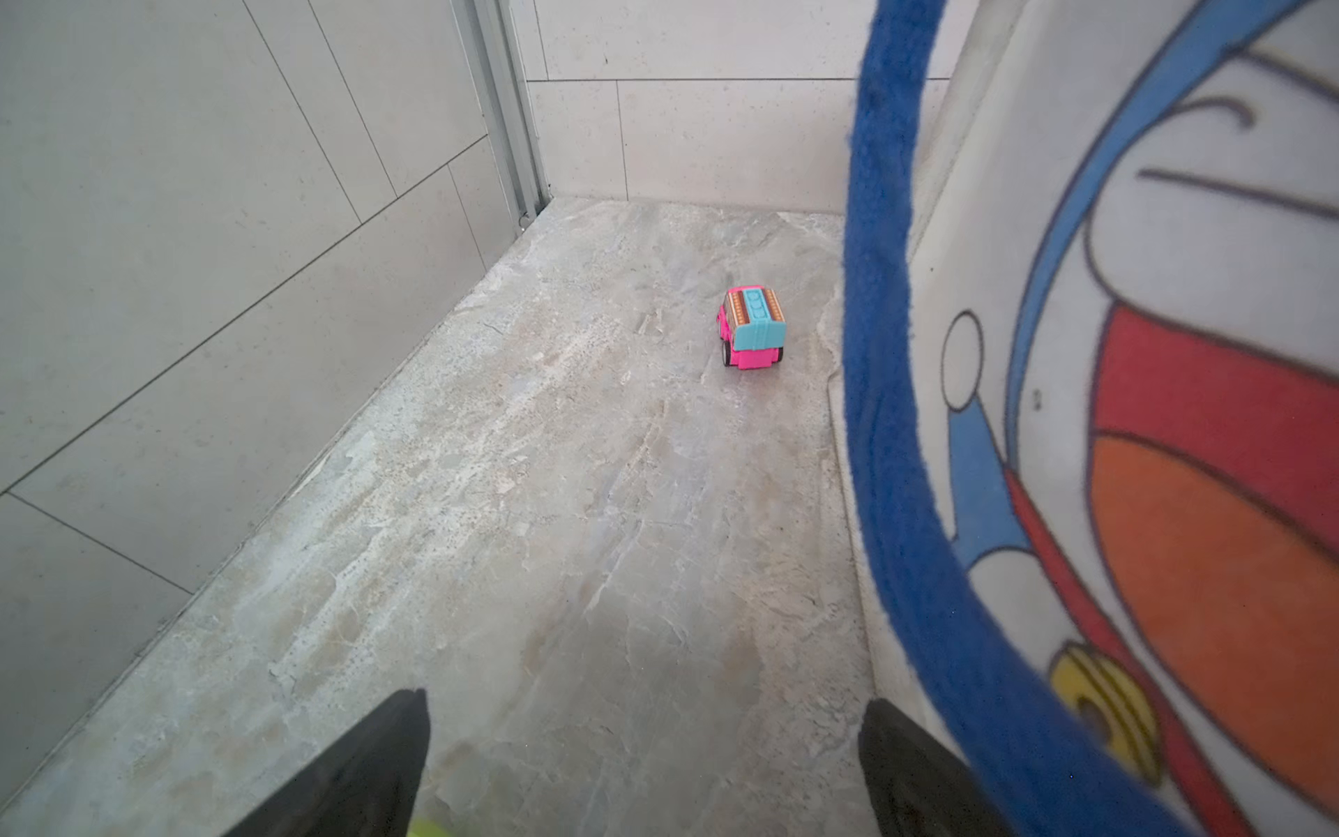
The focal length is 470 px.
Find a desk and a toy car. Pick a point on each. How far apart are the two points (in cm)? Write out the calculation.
Desk: pixel (507, 507), depth ≈ 20.9 cm
Toy car: pixel (754, 337), depth ≈ 22.9 cm
Offset across the image ≈ 13.6 cm
Depth offset = 22.9 - 20.9 = 2.0 cm
Distance = √(offset across the image² + depth offset²) = √(13.6² + 2.0²) = 13.7 cm
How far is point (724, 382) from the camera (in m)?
0.244
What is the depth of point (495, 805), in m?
0.140
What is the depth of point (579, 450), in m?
0.225
